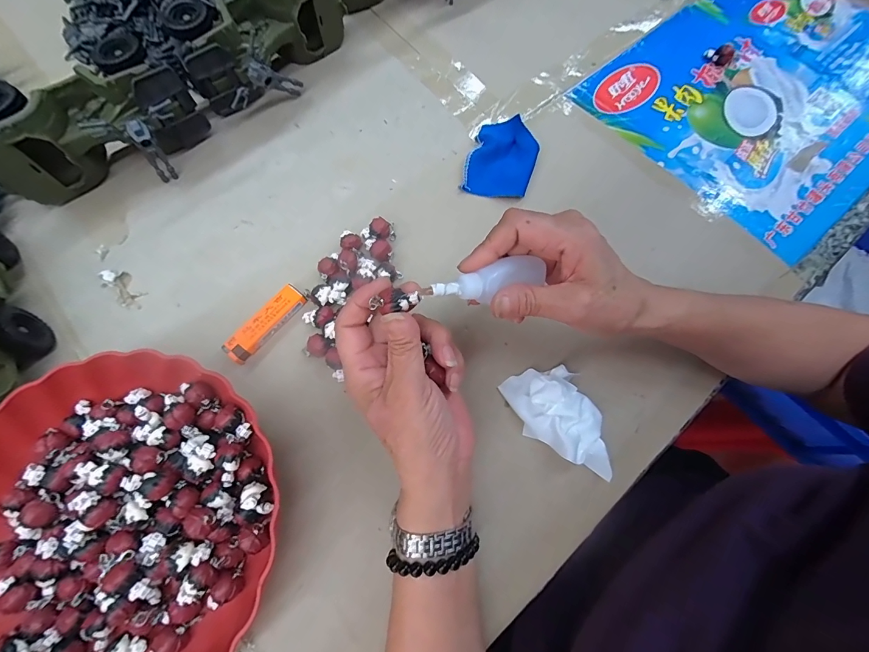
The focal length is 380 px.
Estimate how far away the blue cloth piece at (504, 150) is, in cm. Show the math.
Edge pixels: (517, 114), (517, 198)
Real span ≈ 8.9 cm
Apparent span = 198 − 114 = 84 px
Distance from the camera = focal length × real span ÷ apparent span = 380 × 8.9 ÷ 84 = 40.3 cm
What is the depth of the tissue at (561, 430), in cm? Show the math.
Edge pixels: (531, 368), (609, 482)
Real span ≈ 11.3 cm
Apparent span = √((609 − 531)² + (482 − 368)²) = 138 px
Distance from the camera = focal length × real span ÷ apparent span = 380 × 11.3 ÷ 138 = 31.1 cm
